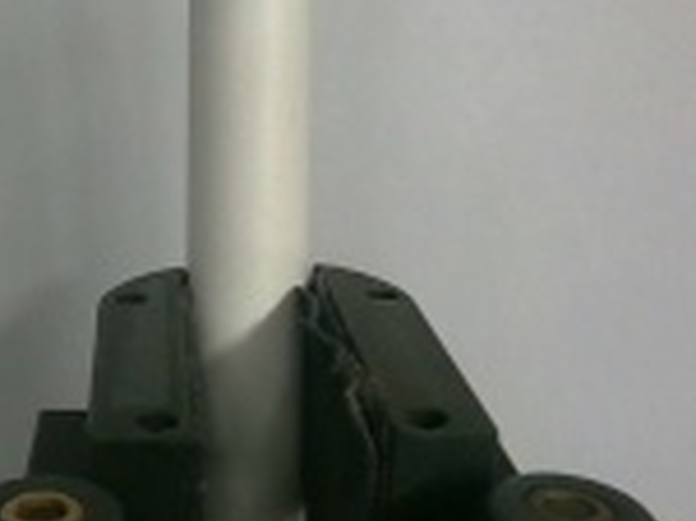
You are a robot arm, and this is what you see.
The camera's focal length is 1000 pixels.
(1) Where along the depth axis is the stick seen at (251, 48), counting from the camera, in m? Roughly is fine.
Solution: The stick seen at (251, 48) sits about 0.09 m away.
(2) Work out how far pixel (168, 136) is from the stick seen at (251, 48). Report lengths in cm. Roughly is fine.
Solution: Estimated: 6 cm.
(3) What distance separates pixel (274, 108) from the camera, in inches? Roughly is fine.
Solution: The camera is 4 in from pixel (274, 108).
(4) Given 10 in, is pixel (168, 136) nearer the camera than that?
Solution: Yes.
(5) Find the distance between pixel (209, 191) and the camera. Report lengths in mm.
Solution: Around 89 mm.
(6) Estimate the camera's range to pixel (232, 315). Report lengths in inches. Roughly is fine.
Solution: The camera is 4 in from pixel (232, 315).
